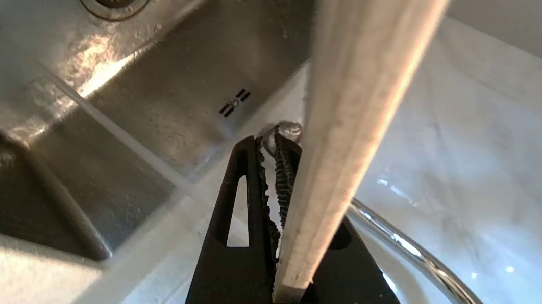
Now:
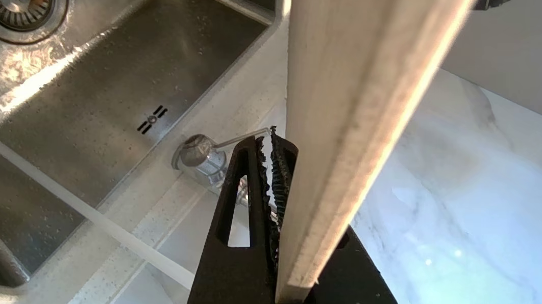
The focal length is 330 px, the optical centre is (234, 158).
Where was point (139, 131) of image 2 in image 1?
[221, 114]
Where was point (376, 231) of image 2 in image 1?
[468, 238]
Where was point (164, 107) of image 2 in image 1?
[246, 90]
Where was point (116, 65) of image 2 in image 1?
[198, 46]
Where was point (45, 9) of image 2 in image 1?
out of view
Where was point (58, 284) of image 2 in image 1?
[136, 263]
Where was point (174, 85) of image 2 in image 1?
[257, 69]
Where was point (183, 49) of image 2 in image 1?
[267, 31]
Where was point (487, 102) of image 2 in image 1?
out of view
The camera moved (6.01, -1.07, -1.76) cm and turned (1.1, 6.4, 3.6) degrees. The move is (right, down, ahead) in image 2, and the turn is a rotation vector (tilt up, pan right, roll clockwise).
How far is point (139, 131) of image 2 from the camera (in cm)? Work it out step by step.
Match in image 1: (221, 114)
Lens distortion: small
Without the rotation = (221, 114) rotated by (-1.1, -6.4, -3.6) degrees = (181, 122)
Parallax in x = 181 - 139 = 42 px
Pixels from centre = 181 - 234 = -53 px
Depth = (focal length · move right - pixels from centre · move ahead) / parallax = (330 · 6.01 - (-53) · (-1.76)) / 42 = (1983.3 - 93.28) / 42 = 1890.02 / 42 = 45.0 cm
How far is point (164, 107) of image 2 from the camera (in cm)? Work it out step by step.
Match in image 1: (246, 90)
Lens distortion: small
Without the rotation = (246, 90) rotated by (-1.1, -6.4, -3.6) degrees = (205, 97)
Parallax in x = 205 - 164 = 41 px
Pixels from centre = 205 - 234 = -29 px
Depth = (focal length · move right - pixels from centre · move ahead) / parallax = (330 · 6.01 - (-29) · (-1.76)) / 41 = (1983.3 - 51.04) / 41 = 1932.26 / 41 = 47.1 cm
